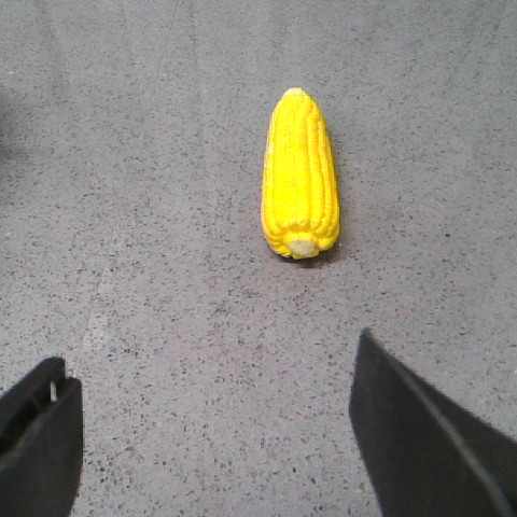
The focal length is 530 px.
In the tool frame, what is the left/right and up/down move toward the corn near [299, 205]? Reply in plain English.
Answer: Go 5.8 cm right and 2.4 cm down.
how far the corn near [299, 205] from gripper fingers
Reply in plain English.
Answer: 23.9 cm from the fingertips.
